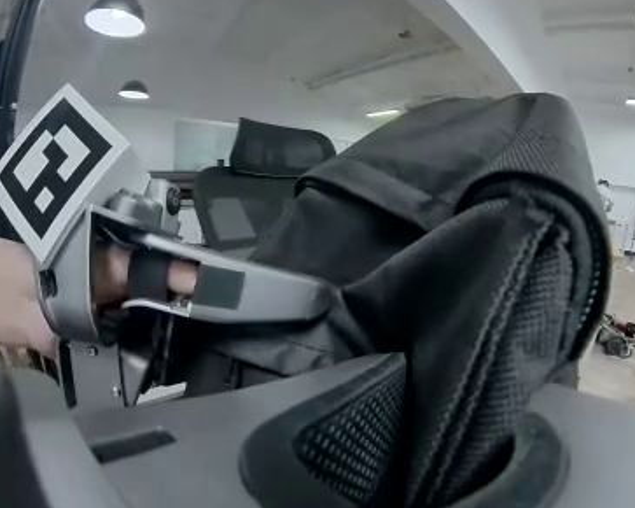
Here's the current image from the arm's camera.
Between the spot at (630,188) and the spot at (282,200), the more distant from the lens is the spot at (630,188).
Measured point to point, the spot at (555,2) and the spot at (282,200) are 147.6 in apart.
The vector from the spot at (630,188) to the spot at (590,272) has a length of 242.3 in.
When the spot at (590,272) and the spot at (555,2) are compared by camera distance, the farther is the spot at (555,2).
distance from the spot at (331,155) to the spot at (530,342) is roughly 34.6 in
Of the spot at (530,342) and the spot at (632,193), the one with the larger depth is the spot at (632,193).
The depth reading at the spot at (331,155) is 34.0 in.
